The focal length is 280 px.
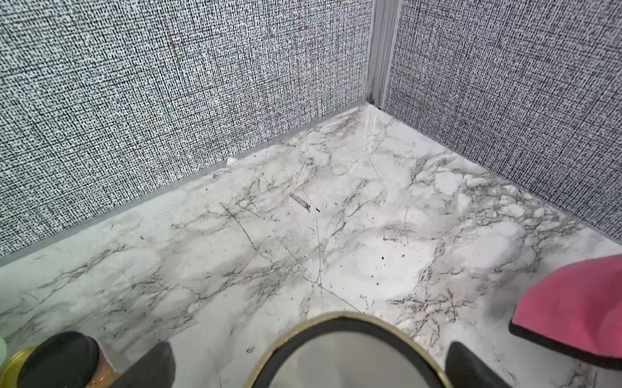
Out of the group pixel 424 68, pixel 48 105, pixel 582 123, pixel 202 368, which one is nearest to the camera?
pixel 202 368

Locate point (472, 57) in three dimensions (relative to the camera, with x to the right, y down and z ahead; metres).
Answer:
(0.275, -0.219, 0.490)

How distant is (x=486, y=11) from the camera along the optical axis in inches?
17.71

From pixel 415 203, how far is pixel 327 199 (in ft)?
0.408

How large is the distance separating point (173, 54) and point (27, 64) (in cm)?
15.9

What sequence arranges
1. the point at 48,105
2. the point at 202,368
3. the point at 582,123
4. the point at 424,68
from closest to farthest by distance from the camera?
the point at 202,368
the point at 48,105
the point at 582,123
the point at 424,68

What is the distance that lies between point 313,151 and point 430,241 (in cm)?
22.6

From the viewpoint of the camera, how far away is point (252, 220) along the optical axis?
380mm

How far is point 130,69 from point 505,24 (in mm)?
549

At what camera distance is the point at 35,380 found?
0.571ft

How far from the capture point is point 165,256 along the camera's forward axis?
13.41 inches

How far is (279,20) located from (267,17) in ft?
0.074

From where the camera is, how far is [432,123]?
59.5 centimetres

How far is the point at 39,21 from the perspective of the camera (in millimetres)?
299

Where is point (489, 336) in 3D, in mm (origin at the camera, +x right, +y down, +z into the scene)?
(181, 135, 289)

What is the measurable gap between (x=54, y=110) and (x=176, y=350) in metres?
0.317

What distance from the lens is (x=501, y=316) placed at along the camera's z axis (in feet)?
0.994

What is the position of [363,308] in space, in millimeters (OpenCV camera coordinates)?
(56, 116, 305)

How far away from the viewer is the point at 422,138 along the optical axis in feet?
1.666

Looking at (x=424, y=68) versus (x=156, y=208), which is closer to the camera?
(x=156, y=208)

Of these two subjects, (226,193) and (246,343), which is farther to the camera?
(226,193)

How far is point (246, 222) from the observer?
1.238ft

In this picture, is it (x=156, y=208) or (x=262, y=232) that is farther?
(x=156, y=208)
